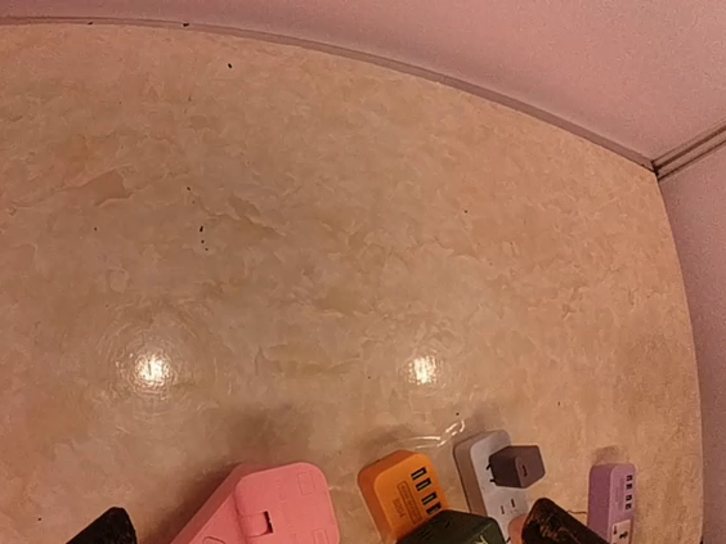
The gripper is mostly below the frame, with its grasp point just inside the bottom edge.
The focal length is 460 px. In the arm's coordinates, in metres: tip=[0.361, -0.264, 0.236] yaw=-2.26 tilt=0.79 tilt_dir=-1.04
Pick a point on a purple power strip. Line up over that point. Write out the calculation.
Purple power strip: at (612, 485)
Spot straight below the gripper: (222, 468)
Offset right in the picture ≈ 0.371 m
Offset up in the picture ≈ -0.051 m
Picture right, in the arm's axes = (cos(yaw), sin(yaw)) = (cos(-2.26), sin(-2.26)) = (-0.636, -0.772)
Picture up, in the arm's axes = (-sin(yaw), cos(yaw)) = (0.772, -0.636)
Move = offset right · picture right + offset up · picture up = 0.371 · (-0.636, -0.772) + (-0.051) · (0.772, -0.636) = (-0.275, -0.254) m
Target = tip + move = (0.361, -0.264) + (-0.275, -0.254) = (0.086, -0.518) m
Distance to move = √((-0.275)² + (-0.254)²) = 0.374 m
Lined up to begin with (within 0.02 m)? 0.374 ≥ 0.02, so no
